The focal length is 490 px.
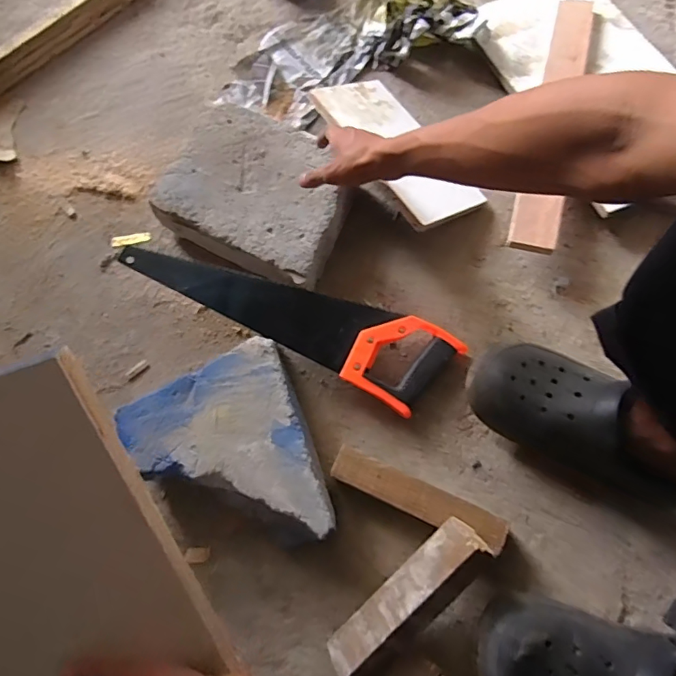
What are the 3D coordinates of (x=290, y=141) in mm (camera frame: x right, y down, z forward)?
(-67, -274, 662)

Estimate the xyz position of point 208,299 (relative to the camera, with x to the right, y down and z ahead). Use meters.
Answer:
(-0.158, -0.048, 0.590)

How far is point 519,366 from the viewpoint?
568 mm

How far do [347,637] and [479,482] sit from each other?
0.733 ft

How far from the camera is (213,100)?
768 mm

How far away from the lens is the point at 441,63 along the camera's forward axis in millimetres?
771

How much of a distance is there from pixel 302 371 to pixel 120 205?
0.382m

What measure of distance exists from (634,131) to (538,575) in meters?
0.484

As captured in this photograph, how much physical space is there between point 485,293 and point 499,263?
5.4 cm

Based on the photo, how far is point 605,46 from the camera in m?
0.748

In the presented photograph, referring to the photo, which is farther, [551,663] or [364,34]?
[364,34]

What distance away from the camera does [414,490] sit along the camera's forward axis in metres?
0.562

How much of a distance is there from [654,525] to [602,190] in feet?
1.486

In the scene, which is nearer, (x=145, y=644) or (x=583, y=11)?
(x=145, y=644)

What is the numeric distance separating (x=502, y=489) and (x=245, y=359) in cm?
34.1

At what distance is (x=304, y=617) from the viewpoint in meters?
0.567

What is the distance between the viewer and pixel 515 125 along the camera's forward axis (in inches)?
13.65

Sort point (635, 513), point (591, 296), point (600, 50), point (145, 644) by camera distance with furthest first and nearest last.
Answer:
point (600, 50) → point (591, 296) → point (635, 513) → point (145, 644)

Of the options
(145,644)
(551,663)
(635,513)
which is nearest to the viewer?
(145,644)

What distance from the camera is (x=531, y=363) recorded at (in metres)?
0.571

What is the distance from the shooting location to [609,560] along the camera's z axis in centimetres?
57.7

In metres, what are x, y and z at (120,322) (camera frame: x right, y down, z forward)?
(-0.305, -0.023, 0.673)

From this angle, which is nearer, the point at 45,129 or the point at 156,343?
the point at 156,343
